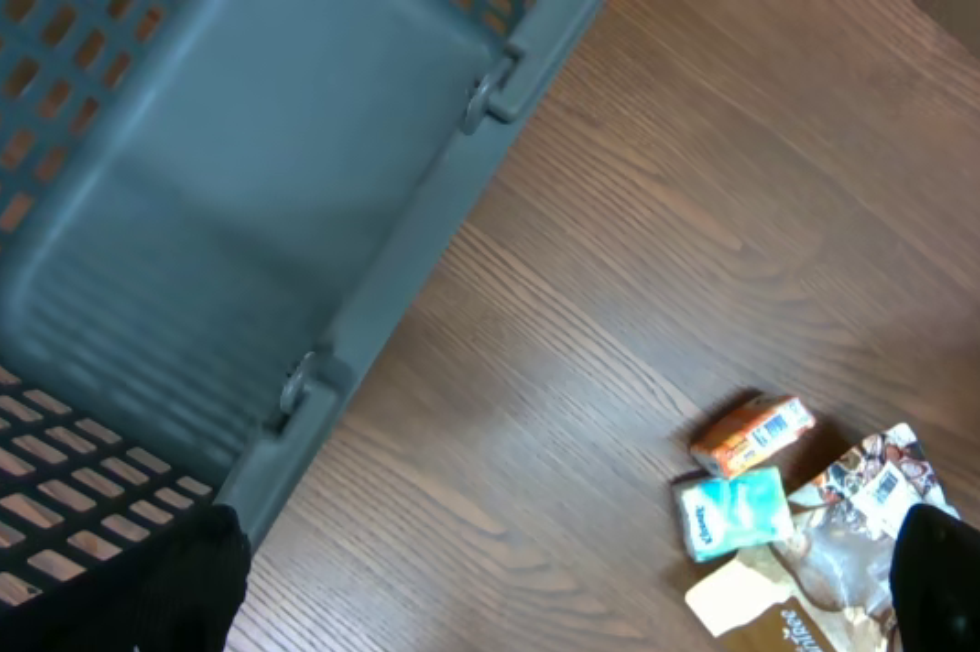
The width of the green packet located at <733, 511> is 4.8 cm.
